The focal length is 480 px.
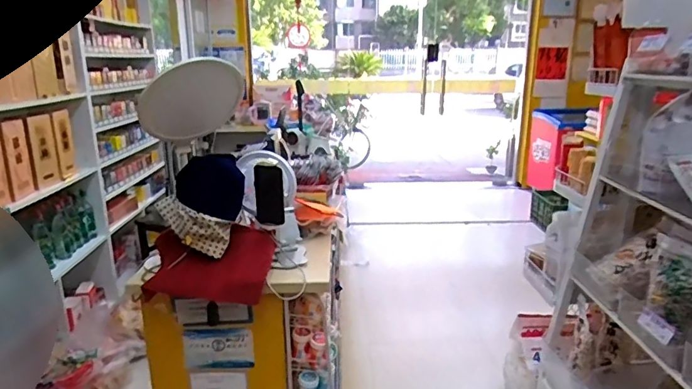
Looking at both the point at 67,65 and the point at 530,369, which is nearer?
the point at 530,369

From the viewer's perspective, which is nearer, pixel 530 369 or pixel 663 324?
pixel 663 324

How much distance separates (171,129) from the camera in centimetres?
111.0

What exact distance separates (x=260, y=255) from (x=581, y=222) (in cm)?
107.2

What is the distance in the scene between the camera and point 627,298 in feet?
4.21

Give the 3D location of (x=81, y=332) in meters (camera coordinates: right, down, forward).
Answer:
(-1.092, 0.573, 1.982)

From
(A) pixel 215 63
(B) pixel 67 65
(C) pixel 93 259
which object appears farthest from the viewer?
(C) pixel 93 259

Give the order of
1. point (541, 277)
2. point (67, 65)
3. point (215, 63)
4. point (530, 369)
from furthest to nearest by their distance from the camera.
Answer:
point (67, 65), point (530, 369), point (541, 277), point (215, 63)

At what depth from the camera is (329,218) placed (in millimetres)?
1441

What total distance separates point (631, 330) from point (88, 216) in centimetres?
235.7

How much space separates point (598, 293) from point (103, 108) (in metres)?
2.43

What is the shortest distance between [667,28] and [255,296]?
138.4 centimetres

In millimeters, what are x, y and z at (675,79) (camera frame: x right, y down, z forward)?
(800, -280, 1165)

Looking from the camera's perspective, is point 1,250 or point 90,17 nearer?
point 1,250

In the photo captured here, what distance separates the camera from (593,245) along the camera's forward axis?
162.2cm

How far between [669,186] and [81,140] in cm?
238.8

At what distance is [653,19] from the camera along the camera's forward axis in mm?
1298

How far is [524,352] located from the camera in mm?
1853

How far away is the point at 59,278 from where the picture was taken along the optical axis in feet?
7.03

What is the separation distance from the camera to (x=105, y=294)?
2.44m

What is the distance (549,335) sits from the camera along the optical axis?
1.75 m

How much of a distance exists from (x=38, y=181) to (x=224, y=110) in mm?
1323

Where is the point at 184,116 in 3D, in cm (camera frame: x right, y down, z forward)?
(-37.4, -18.1, 111.2)
